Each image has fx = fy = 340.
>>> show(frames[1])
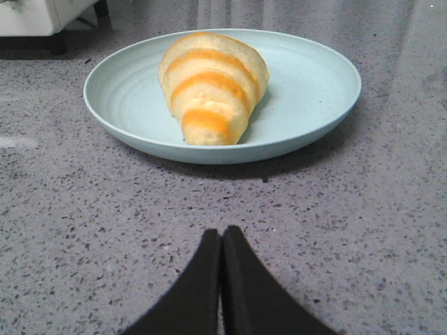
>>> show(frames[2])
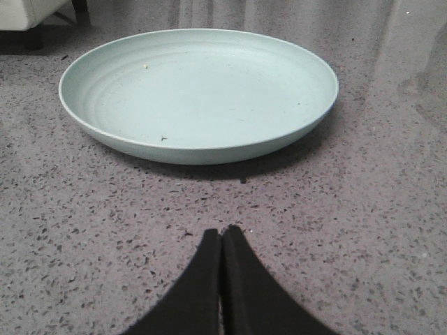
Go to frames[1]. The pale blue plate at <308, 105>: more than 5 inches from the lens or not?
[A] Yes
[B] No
[A]
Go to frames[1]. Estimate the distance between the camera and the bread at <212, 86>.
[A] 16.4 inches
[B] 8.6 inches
[B]
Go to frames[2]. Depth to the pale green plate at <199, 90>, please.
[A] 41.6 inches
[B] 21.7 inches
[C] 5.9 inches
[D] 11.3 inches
[D]
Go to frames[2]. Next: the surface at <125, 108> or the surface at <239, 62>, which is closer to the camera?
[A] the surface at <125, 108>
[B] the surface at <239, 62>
[A]
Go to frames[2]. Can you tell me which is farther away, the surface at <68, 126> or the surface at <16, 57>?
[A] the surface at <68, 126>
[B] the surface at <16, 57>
[B]
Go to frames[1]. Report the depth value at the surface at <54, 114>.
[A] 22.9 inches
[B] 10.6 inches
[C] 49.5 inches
[B]
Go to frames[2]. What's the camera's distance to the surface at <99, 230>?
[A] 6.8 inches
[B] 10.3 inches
[A]
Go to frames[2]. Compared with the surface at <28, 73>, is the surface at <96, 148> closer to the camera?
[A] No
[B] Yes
[B]
